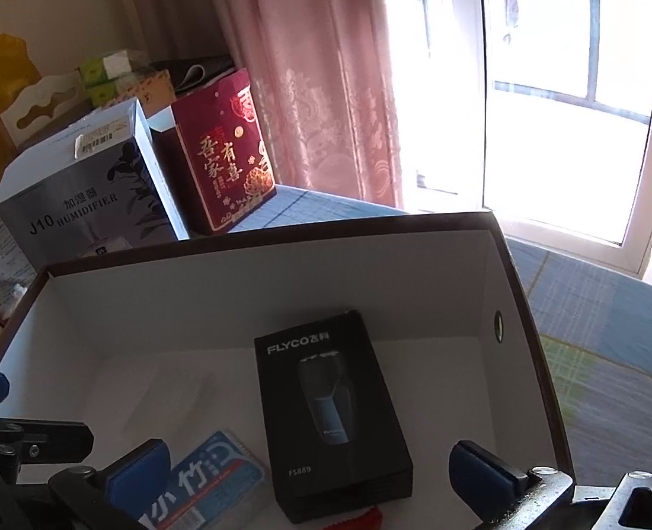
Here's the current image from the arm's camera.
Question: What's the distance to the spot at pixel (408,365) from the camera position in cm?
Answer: Approximately 32.1 cm

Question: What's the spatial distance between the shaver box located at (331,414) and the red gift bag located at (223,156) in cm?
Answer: Approximately 30.9 cm

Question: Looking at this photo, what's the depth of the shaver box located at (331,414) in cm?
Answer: Approximately 25.2 cm

